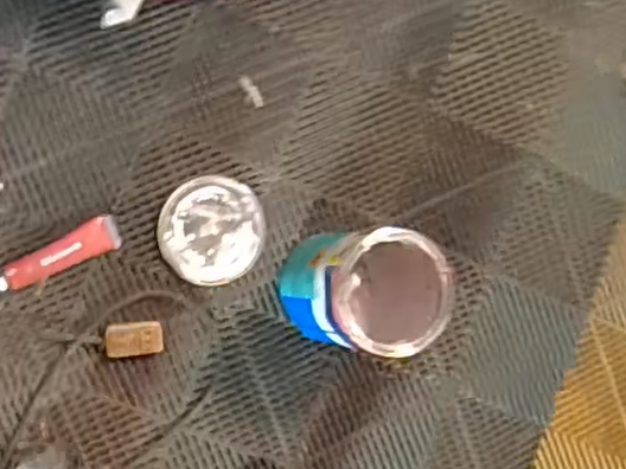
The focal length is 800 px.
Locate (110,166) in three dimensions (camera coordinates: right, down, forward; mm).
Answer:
(-281, -94, 1080)

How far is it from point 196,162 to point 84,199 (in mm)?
165

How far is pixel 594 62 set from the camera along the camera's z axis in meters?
1.295

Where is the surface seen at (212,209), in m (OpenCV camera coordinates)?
(-0.145, -0.035, 1.124)

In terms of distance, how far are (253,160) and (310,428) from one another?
40.5cm

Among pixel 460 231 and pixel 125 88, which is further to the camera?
pixel 460 231

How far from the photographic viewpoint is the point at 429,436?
125.7cm

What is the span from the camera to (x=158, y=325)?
110.7 centimetres

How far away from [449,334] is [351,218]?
0.789 feet

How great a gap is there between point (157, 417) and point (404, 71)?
617 mm

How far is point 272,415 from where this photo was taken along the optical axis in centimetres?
116.9

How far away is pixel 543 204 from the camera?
129.7 centimetres

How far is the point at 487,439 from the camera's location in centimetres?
129.0

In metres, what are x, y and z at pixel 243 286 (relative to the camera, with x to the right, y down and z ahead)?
(-0.103, 0.075, 1.146)

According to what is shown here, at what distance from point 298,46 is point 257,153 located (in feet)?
0.521

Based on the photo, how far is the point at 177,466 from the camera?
1.111 metres

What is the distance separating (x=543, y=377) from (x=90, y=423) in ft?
2.331

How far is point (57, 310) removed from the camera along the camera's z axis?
1.055 metres

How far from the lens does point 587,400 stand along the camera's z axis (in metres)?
1.347
